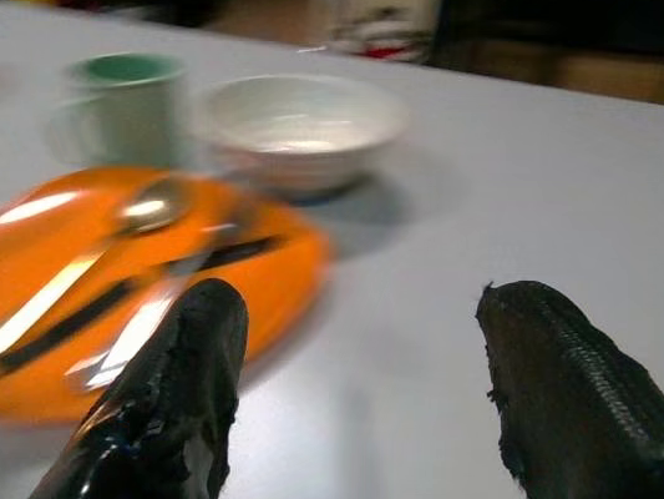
Which is further off, the point at x=564, y=321 or the point at x=192, y=166?
A. the point at x=192, y=166 B. the point at x=564, y=321
A.
Which is further off, the point at x=206, y=110 or the point at x=401, y=263?
A. the point at x=206, y=110 B. the point at x=401, y=263
A.
Which is further off, the point at x=277, y=356 or the point at x=123, y=232?
A. the point at x=123, y=232 B. the point at x=277, y=356
A.
Give the depth of the point at x=141, y=107 relative to the camera.
A. 67.7 cm B. 38.4 cm
B.
